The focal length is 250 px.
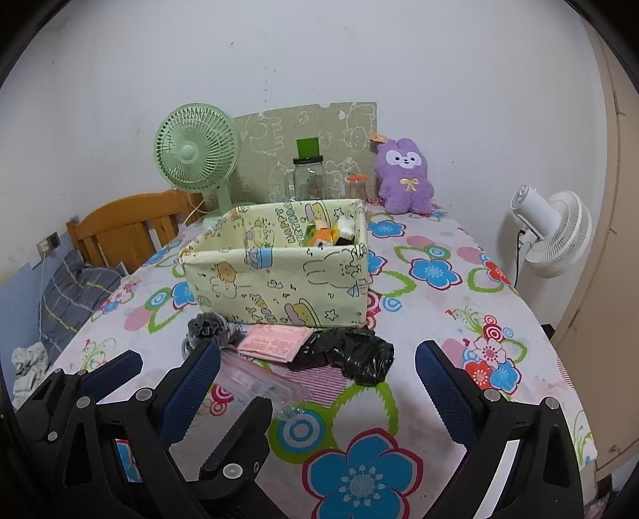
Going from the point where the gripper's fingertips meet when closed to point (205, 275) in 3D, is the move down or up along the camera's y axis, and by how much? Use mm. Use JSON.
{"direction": "up", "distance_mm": 35}

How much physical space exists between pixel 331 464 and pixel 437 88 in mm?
808

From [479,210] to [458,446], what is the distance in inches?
29.44

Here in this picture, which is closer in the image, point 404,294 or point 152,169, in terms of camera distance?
point 404,294

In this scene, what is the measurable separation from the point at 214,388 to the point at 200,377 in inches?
5.77

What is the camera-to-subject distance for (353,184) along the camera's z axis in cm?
58.2

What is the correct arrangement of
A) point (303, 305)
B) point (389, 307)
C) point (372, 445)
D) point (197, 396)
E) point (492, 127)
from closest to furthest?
point (197, 396), point (372, 445), point (303, 305), point (389, 307), point (492, 127)

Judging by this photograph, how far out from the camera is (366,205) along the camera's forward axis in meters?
0.619

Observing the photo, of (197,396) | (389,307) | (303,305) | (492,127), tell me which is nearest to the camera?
(197,396)

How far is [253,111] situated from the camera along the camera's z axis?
57.7 centimetres

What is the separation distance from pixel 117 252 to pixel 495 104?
156.3 centimetres

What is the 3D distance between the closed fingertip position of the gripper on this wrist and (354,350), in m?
0.082

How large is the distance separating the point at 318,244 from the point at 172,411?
236 mm

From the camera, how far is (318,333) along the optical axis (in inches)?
8.84

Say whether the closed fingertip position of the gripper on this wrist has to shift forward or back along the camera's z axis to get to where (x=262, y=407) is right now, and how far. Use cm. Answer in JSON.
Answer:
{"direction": "back", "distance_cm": 2.9}

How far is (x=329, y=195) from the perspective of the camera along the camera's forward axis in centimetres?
69.8

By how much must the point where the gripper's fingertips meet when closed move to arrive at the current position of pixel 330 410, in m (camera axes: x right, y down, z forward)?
(0.009, 0.078, 0.053)

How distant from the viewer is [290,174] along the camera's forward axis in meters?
0.674

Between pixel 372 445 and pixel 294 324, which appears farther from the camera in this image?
pixel 294 324

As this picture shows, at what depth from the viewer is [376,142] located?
57.9cm

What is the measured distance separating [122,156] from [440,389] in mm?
1091

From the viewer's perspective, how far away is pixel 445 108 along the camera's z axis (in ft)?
1.670

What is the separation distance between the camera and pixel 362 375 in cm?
19.0

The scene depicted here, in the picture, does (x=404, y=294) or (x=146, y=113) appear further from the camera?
(x=146, y=113)

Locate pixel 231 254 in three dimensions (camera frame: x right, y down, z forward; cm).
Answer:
(-8.1, -1.8, 22.2)

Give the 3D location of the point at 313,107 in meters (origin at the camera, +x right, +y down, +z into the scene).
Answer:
(-0.011, -0.453, 0.564)

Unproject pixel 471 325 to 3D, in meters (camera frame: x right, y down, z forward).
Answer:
(0.175, 0.060, 0.237)
